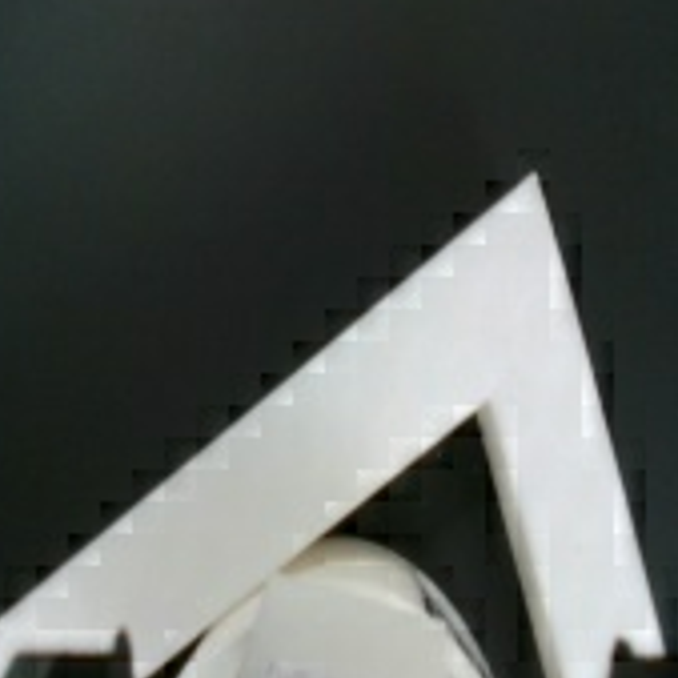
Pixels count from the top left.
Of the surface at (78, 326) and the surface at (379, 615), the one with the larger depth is the surface at (78, 326).
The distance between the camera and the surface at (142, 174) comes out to 0.170 m.
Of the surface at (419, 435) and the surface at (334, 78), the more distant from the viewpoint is the surface at (334, 78).
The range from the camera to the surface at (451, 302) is 0.135 m.
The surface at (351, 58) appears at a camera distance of 0.167 m.
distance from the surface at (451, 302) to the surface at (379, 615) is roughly 0.040 m
